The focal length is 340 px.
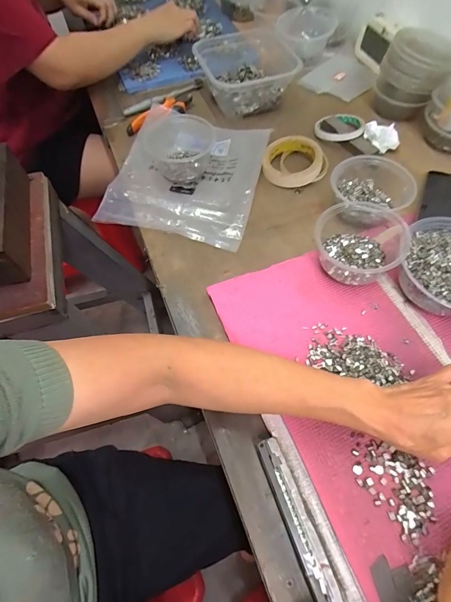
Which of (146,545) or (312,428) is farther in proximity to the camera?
(146,545)

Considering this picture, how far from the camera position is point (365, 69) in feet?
2.337

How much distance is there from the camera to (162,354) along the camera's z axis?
30.9cm

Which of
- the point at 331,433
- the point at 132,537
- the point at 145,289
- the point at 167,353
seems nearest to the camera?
the point at 167,353

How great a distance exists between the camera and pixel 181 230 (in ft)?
1.687

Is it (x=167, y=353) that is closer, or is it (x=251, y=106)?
(x=167, y=353)

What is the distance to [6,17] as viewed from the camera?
54.8 cm

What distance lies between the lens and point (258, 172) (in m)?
0.554

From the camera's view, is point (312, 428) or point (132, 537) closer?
point (312, 428)

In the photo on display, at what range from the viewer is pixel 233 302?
446mm

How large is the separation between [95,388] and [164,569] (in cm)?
39.7

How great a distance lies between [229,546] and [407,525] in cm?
31.2

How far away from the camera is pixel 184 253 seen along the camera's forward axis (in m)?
0.497

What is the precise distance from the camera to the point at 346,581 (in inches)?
12.10

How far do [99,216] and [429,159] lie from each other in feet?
1.891

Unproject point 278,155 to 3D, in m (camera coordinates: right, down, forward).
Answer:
(0.093, -0.254, 0.587)

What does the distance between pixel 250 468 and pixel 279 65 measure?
2.531ft

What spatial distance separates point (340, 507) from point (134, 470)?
33.9cm

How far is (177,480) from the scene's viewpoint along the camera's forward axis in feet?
1.801

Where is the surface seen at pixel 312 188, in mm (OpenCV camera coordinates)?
(145, -186, 559)

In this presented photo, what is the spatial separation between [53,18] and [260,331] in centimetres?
92.4

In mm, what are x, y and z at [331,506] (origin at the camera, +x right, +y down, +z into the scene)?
(106, 205, 336)

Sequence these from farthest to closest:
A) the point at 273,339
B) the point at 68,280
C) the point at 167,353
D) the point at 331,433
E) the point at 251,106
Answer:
the point at 68,280 → the point at 251,106 → the point at 273,339 → the point at 331,433 → the point at 167,353
